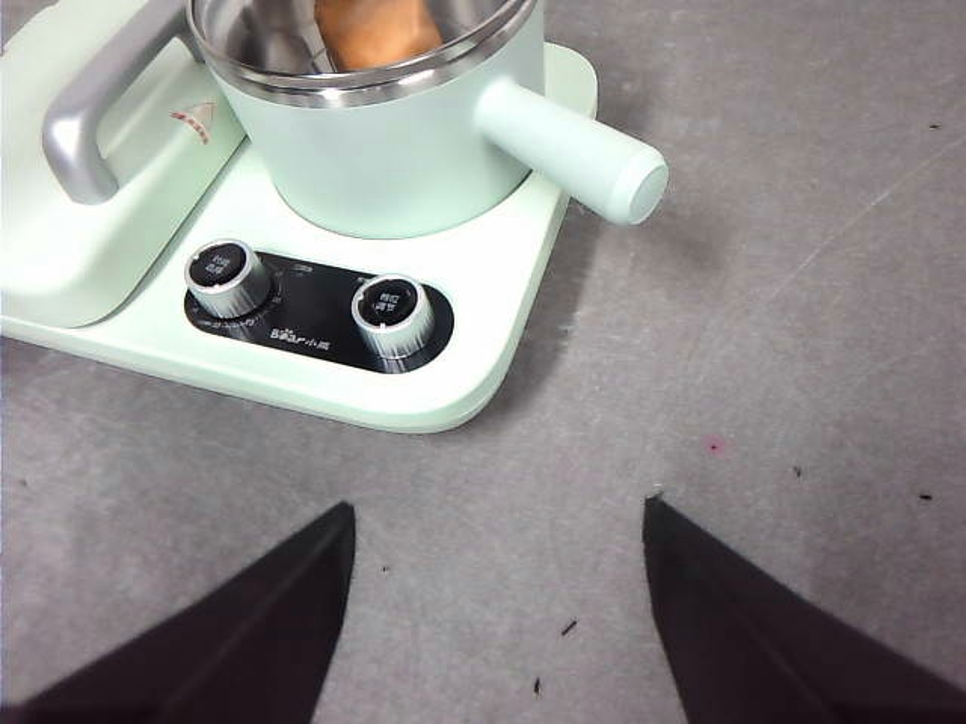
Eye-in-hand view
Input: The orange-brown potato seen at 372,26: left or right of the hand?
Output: left
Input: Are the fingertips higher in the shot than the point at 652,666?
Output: yes
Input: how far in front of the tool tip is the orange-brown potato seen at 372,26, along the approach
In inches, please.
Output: 8.9in
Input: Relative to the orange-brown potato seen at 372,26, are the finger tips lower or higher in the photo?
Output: lower
